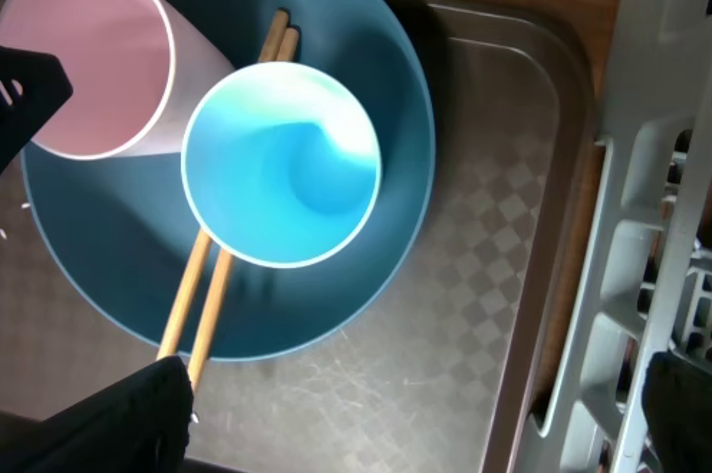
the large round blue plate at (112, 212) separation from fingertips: 23.2 cm
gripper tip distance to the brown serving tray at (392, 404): 18.6 cm
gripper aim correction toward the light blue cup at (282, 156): Left: 6.7 cm and up: 0.1 cm
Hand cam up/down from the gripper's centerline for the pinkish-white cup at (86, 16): Up
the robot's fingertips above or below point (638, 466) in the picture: Above
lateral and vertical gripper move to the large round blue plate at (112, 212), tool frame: Left: 16.3 cm and down: 2.9 cm
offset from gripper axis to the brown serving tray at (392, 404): Left: 0.9 cm and down: 13.5 cm
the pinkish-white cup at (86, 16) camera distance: 19.7 cm
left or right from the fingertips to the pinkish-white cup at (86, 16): Left
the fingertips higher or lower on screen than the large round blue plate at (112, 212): Lower
